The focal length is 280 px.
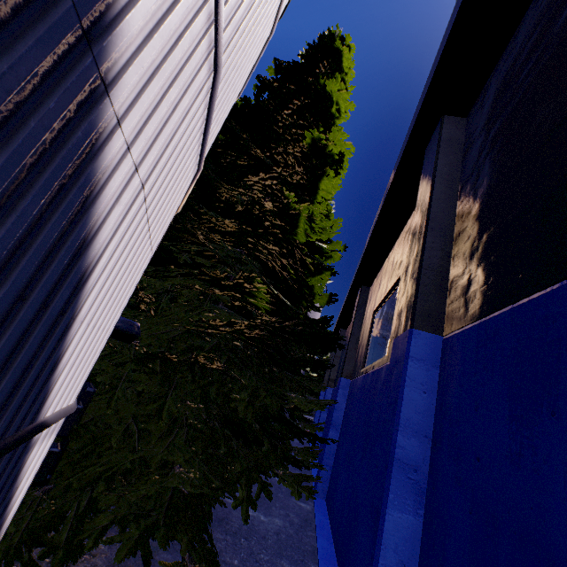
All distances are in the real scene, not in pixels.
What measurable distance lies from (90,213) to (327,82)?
952 cm

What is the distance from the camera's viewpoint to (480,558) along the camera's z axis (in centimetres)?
248

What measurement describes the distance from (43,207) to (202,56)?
171 centimetres

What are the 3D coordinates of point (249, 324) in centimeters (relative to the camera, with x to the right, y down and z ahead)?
(-55, 66, 457)

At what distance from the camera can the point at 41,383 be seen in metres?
1.74

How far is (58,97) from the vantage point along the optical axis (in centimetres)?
107

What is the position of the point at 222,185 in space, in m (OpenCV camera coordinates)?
(-1.67, -2.70, 7.82)

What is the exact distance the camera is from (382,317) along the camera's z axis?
34.6ft

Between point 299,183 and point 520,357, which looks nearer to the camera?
point 520,357

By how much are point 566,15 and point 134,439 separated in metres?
8.39

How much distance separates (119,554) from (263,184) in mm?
8021

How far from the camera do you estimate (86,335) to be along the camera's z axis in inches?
86.9

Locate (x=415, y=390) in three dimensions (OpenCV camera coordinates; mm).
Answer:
(1960, 1580, 4195)

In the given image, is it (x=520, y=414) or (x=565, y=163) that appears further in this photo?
(x=565, y=163)

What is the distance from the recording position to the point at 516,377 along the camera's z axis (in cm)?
261

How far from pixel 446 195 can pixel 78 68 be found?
19.4 ft

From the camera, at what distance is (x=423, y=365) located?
4316 millimetres

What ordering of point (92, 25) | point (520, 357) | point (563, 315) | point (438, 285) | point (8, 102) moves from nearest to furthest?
1. point (8, 102)
2. point (92, 25)
3. point (563, 315)
4. point (520, 357)
5. point (438, 285)

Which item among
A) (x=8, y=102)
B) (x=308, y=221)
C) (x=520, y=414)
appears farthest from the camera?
(x=308, y=221)

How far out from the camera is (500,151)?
4.14 meters

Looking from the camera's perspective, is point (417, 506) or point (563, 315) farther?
point (417, 506)

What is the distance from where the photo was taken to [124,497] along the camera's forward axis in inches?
179

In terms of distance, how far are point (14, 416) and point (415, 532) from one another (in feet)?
14.6
